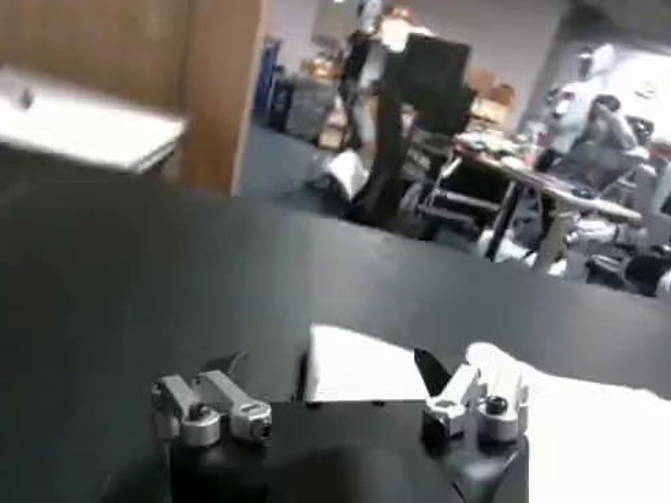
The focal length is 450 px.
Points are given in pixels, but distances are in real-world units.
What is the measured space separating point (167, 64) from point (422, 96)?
58.42 inches

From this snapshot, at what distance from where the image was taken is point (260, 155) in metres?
4.70

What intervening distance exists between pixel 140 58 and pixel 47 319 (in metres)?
1.16

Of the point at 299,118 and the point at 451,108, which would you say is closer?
the point at 451,108

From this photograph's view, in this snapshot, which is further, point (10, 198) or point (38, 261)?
point (10, 198)

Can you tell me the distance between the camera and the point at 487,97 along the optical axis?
6588 millimetres

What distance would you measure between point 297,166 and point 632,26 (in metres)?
4.92

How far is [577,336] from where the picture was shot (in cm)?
46.9

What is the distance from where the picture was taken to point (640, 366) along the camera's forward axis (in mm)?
447

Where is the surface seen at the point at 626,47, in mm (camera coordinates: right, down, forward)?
(3852, -2713, 6154)

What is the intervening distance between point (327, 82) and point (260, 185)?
2.89m

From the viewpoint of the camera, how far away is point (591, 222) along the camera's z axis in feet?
6.98

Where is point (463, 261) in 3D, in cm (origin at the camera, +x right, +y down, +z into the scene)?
(16.5, 1.3, 59.4)

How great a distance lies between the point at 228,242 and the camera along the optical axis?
446mm

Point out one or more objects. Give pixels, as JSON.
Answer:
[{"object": "shirt", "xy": [591, 425]}]

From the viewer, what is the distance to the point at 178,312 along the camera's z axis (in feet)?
1.03

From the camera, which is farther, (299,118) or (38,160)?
(299,118)

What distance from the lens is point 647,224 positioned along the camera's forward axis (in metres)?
1.91
